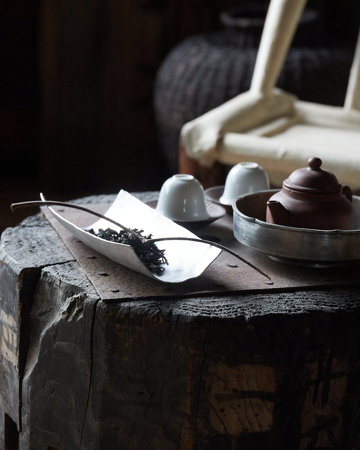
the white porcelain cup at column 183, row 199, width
Approximately 5.8 centimetres.
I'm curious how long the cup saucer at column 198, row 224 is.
9.9 centimetres, roughly.
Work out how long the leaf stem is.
28.8 centimetres or so.
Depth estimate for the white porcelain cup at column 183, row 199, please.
Roughly 101.3 centimetres from the viewpoint.
